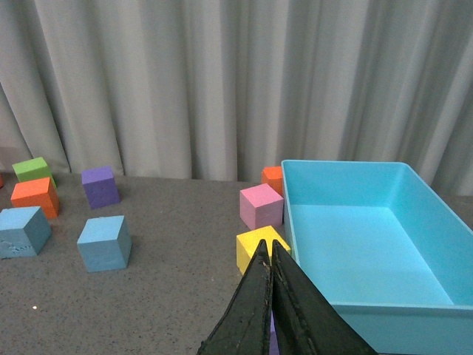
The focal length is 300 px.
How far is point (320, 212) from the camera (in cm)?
59.5
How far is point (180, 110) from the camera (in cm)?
64.2
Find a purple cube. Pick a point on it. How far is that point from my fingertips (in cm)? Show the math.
Where the fingertips would meet: pixel (260, 247), depth ~ 10.0 cm
Purple cube: pixel (99, 184), depth ~ 59.4 cm
Ahead = object depth - fingertip depth = 59.4 - 10.0 = 49.4 cm
Right of the fingertips ~ -28.6 cm
Down from the fingertips ~ -1.6 cm
Distance = sqrt(ahead**2 + right**2 + down**2) = sqrt(49.4**2 + (-28.6)**2 + (-1.6)**2) = 57.1 cm
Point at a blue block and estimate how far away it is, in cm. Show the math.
Position in the image: (104, 243)
Opposite edges: (101, 217), (107, 269)
Apparent size = sqrt((107 - 101)**2 + (269 - 217)**2) = 52 px
Real size ~ 8.2 cm
Distance = focal length * real size / apparent size = 300 * 8.2 / 52 = 47.3 cm
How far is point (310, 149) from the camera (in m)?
0.708
